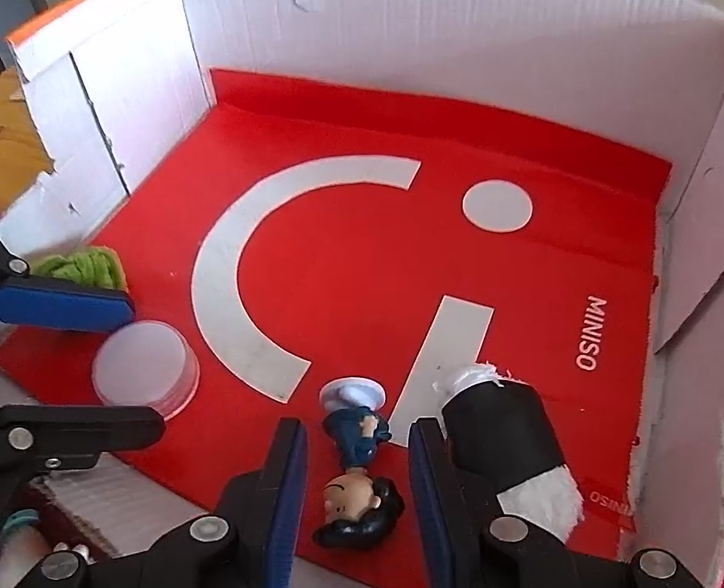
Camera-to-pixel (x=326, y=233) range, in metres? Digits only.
0.216
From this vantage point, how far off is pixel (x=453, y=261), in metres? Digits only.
0.203
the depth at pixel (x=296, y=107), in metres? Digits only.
0.261
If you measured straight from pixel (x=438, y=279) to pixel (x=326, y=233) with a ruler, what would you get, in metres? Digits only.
0.054
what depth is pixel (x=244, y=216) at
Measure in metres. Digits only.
0.227
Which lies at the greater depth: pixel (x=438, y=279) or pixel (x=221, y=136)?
pixel (x=221, y=136)
